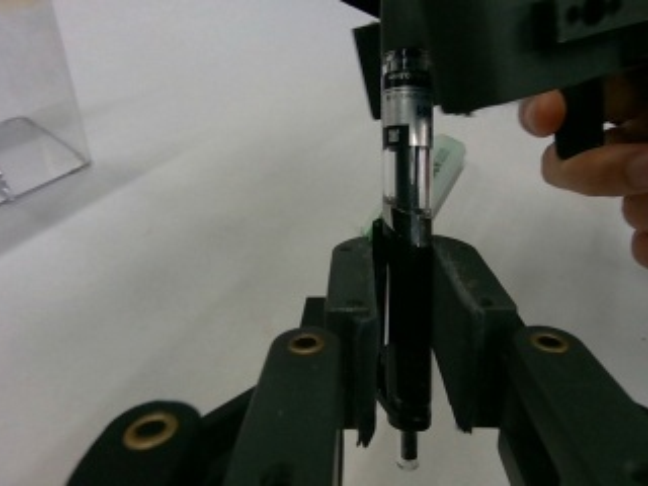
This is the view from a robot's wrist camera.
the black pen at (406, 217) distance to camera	0.083 metres
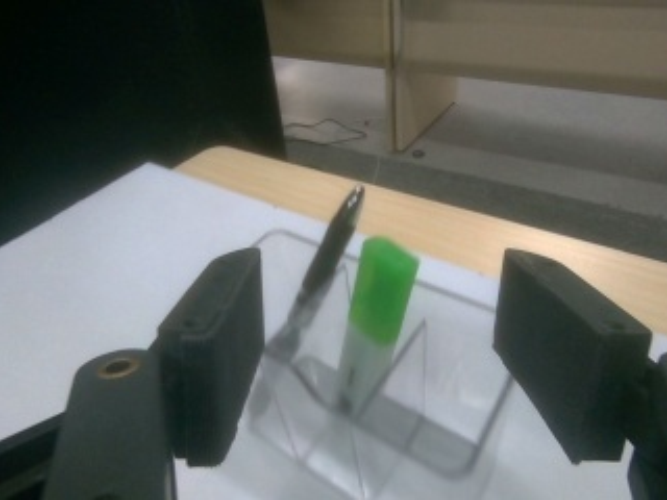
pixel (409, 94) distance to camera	1.739 metres
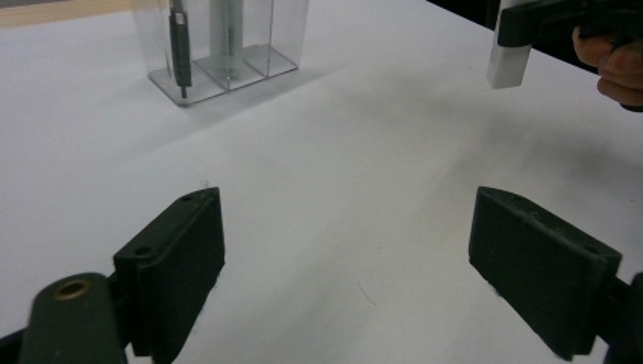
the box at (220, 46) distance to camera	0.238 metres
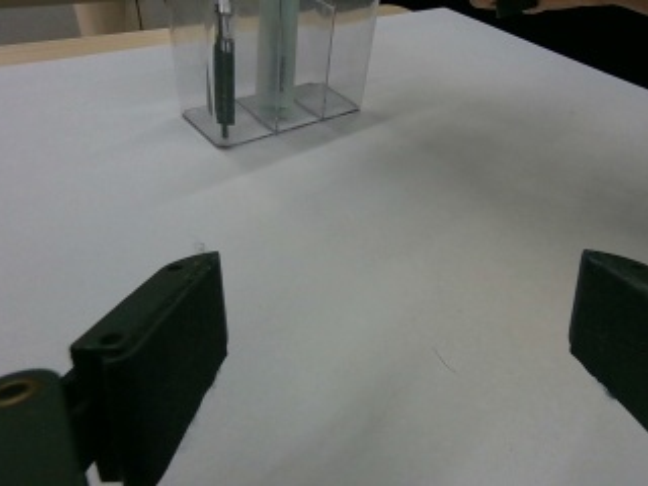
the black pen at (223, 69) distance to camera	0.256 metres
